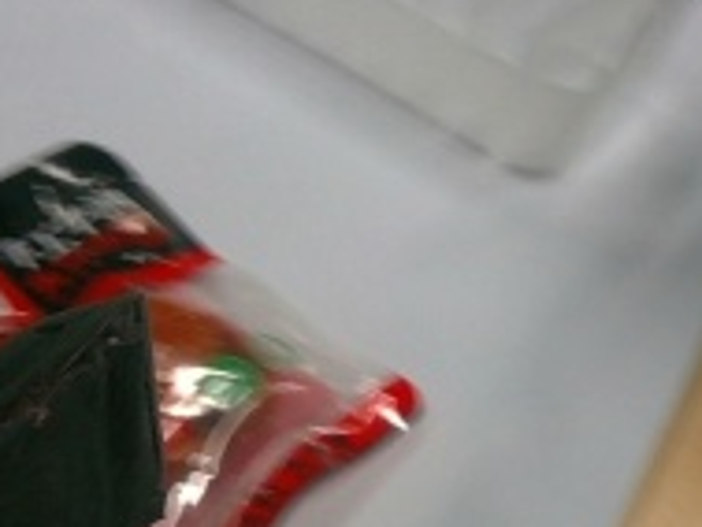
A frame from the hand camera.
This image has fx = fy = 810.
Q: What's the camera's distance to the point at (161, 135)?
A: roughly 34.4 cm
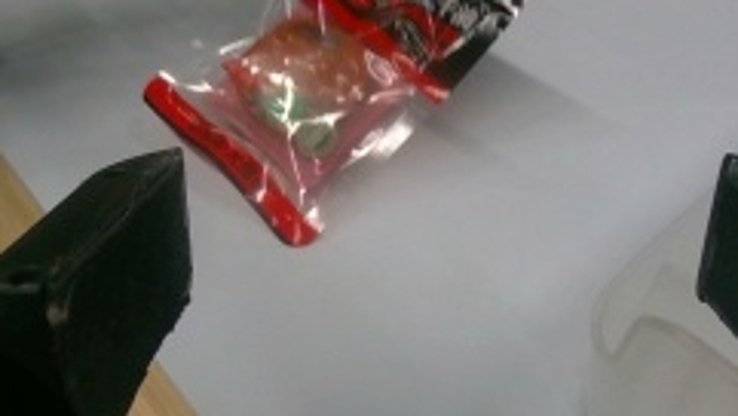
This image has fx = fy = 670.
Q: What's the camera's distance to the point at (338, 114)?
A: roughly 31.1 cm
